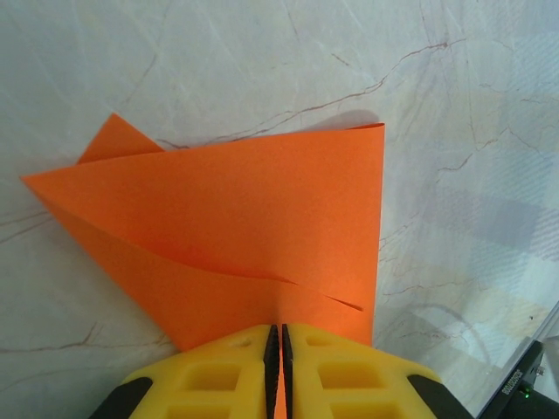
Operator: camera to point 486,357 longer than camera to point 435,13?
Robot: yes
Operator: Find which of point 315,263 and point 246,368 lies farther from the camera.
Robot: point 315,263
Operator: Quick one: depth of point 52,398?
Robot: 6.0 centimetres
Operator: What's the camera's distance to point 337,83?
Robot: 8.5 centimetres
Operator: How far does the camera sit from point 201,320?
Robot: 7.5 centimetres
